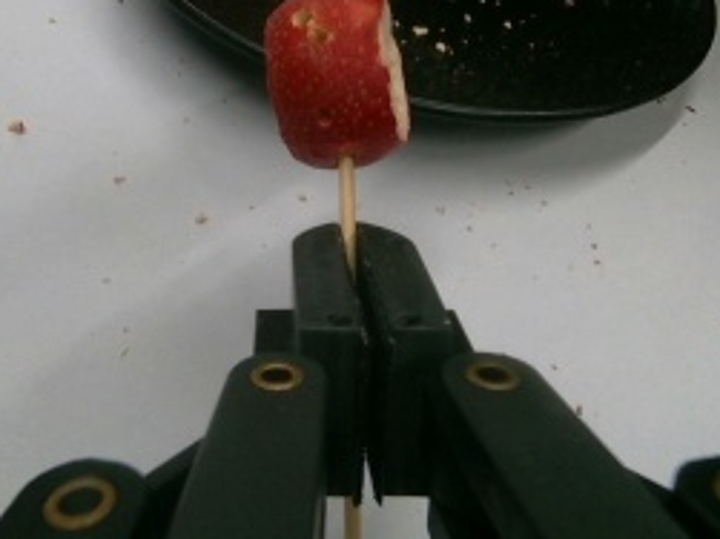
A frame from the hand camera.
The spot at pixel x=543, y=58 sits 19.8 centimeters from the camera.
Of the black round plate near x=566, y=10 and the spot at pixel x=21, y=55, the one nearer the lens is the spot at pixel x=21, y=55.
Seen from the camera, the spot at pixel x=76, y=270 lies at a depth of 13.4 centimeters.
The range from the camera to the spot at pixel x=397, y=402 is 7.7 centimeters.
